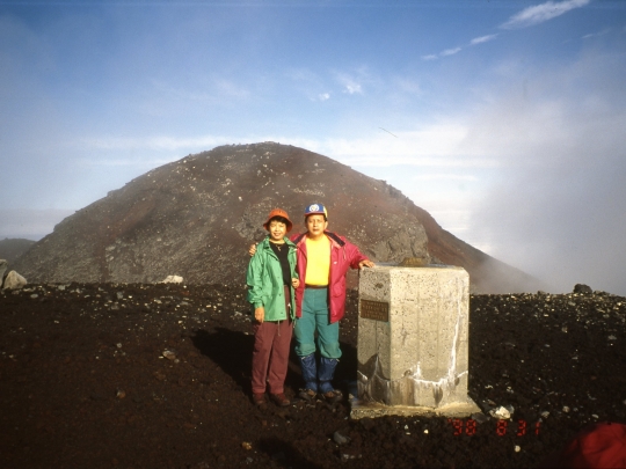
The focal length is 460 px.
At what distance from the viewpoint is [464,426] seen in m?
4.54

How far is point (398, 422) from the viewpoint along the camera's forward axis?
4651mm

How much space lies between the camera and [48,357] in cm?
566

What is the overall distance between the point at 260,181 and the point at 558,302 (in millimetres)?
18888

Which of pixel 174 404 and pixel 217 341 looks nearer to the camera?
pixel 174 404

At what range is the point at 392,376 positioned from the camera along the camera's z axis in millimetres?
4783

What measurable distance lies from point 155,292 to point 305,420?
6.14 metres

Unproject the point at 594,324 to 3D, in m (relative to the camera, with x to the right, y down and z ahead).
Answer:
(4.72, 1.52, 7.82)

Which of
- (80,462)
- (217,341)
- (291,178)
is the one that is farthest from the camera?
(291,178)

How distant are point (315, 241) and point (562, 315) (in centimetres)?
593

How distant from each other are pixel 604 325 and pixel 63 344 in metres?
8.37

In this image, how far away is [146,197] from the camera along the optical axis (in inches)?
1047

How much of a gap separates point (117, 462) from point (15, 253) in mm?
42535

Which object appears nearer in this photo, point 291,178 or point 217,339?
point 217,339

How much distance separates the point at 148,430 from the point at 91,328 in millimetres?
3061

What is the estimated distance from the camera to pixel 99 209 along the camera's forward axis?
88.6ft

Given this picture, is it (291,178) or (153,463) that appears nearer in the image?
(153,463)

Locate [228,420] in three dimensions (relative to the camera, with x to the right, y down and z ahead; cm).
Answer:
(-91, 202, 497)

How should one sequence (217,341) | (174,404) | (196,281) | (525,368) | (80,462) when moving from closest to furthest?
(80,462), (174,404), (525,368), (217,341), (196,281)

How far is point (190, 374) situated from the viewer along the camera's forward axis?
5.95 meters

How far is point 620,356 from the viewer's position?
625cm

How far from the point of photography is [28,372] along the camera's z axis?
5.21m

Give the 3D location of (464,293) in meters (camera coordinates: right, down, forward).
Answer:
(1.55, 0.61, 4.74)
